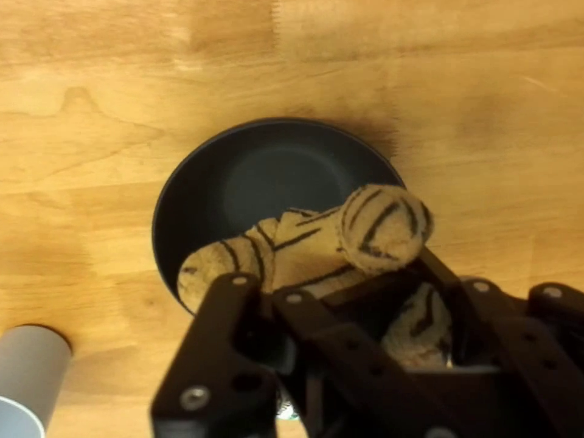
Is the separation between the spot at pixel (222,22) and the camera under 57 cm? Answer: yes
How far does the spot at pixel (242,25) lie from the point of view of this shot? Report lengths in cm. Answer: 29.5
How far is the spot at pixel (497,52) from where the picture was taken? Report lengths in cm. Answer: 30.7
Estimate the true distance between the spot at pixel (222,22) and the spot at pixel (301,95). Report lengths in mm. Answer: 68
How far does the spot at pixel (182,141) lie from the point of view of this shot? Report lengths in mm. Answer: 328
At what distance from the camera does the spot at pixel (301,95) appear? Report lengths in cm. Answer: 31.6
